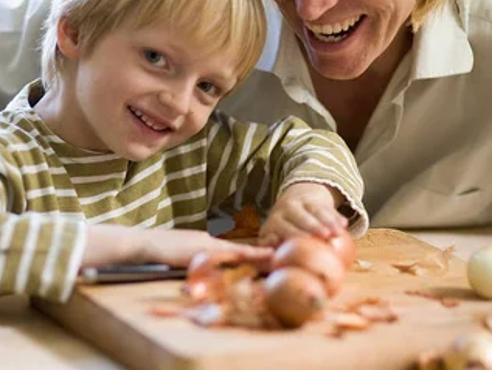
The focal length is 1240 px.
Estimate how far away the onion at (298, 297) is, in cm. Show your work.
Opposite edges: (263, 297), (327, 297)
True size ≈ 5.4 cm
Apparent size = 327 − 263 = 64 px
Distance from the camera = focal length × true size ÷ apparent size = 1240 × 5.4 ÷ 64 = 104.6 cm
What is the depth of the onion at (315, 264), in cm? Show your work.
Opposite edges: (276, 249), (343, 279)
True size ≈ 6.7 cm
Apparent size = √((343 − 276)² + (279 − 249)²) = 73 px
Distance from the camera = focal length × true size ÷ apparent size = 1240 × 6.7 ÷ 73 = 113.8 cm
